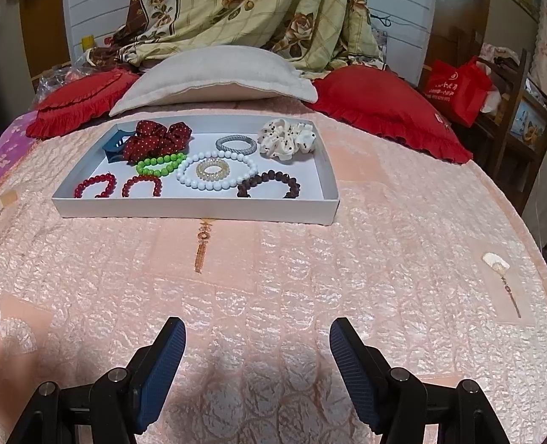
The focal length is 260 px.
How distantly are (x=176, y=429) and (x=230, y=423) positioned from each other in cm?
3.8

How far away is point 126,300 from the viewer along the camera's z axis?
0.618 feet

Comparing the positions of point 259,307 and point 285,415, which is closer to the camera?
point 285,415

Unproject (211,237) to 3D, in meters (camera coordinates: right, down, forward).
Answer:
(-0.060, 0.014, 0.246)

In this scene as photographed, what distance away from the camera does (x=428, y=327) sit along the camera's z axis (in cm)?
19.4

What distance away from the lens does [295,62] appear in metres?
0.897

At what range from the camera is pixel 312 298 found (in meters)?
0.209

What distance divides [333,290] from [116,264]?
202 mm

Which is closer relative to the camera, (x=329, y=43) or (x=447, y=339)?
(x=447, y=339)

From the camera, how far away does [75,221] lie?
0.247 m

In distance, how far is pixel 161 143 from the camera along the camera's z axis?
0.329 meters

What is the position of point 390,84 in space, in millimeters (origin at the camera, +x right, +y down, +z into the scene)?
(266, -319, 492)

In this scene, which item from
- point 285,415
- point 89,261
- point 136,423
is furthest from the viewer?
point 89,261

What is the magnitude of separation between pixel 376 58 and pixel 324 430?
122.4 cm

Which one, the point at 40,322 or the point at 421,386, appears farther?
the point at 40,322

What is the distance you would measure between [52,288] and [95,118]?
450 millimetres

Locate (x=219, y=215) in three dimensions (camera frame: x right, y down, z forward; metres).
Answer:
(-0.054, -0.007, 0.260)

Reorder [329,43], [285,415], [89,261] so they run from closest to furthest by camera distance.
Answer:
[285,415]
[89,261]
[329,43]

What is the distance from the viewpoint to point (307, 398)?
5.88 inches

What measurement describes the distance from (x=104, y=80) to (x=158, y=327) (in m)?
0.596

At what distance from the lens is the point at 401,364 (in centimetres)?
16.9

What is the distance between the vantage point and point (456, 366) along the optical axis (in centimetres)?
16.5

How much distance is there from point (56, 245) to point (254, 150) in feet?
0.936
